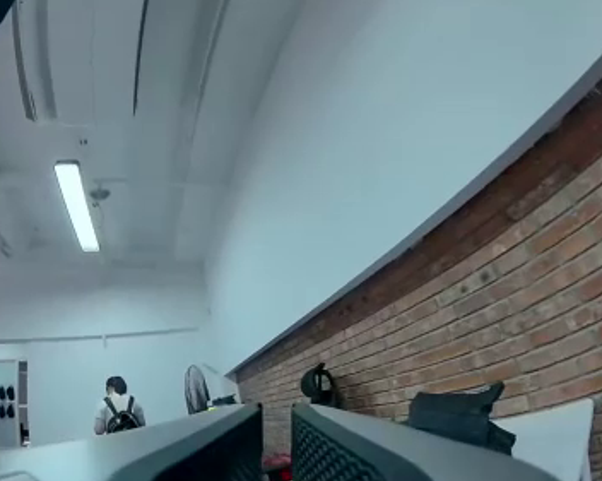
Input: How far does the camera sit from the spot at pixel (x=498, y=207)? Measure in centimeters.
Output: 70.9
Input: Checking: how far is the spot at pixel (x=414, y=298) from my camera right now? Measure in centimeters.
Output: 95.3
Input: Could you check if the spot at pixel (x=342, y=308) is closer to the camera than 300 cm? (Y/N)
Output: Y
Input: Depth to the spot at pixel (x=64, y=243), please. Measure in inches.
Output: 99.7
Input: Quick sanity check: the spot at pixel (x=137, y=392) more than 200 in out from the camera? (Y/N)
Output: N
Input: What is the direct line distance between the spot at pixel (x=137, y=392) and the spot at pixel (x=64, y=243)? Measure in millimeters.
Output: 2110
